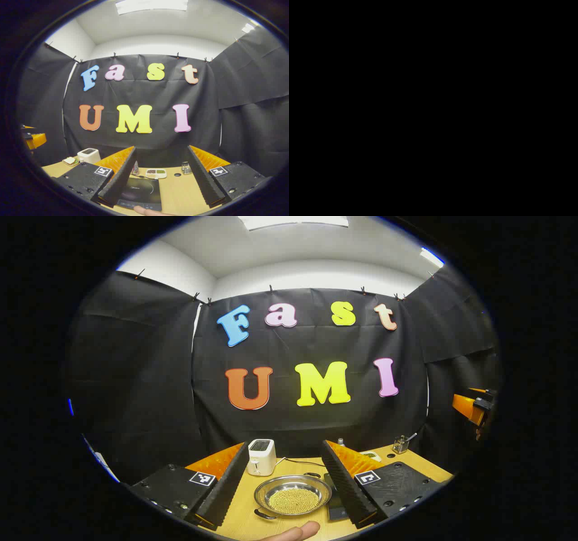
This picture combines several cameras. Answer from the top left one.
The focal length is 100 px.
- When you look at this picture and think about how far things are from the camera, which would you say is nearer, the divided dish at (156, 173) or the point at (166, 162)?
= divided dish at (156, 173)
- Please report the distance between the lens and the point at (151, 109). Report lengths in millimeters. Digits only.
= 971
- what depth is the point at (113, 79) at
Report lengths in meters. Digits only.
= 1.075
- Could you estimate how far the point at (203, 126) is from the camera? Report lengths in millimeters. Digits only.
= 841
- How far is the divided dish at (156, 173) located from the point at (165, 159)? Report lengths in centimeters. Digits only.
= 25.8
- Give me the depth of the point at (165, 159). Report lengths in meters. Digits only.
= 0.829
